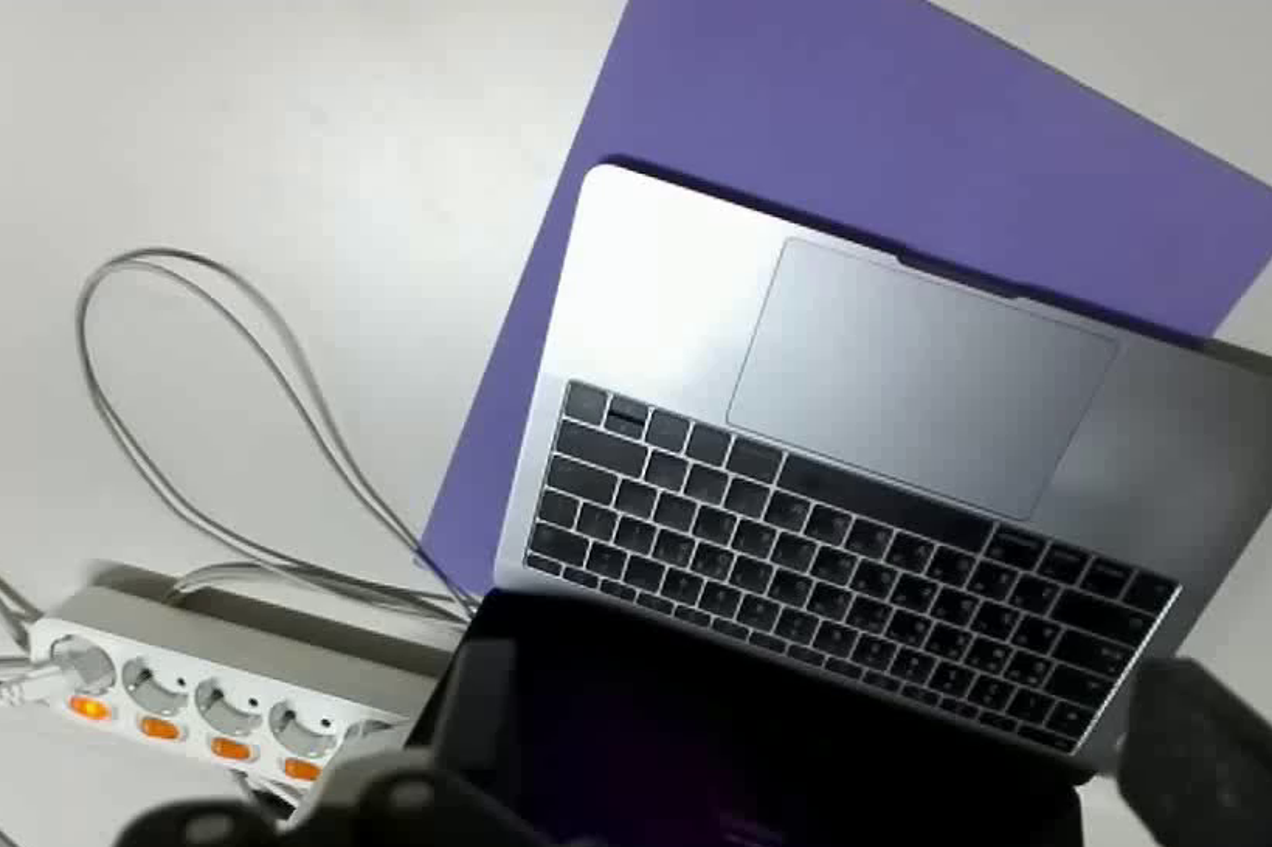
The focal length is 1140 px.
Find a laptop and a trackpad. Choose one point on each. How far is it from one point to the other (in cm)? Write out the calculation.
Laptop: at (908, 478), depth ≈ 48.9 cm
Trackpad: at (928, 385), depth ≈ 46.9 cm
Gap in the image plane ≈ 3.7 cm
Depth gap = 48.9 − 46.9 = 2.0 cm
Distance = √(gap in the image plane² + depth gap²) = √(3.7² + 2.0²) = 4.2 cm
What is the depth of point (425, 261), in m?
0.495
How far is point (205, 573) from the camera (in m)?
0.612
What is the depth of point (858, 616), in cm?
52.5
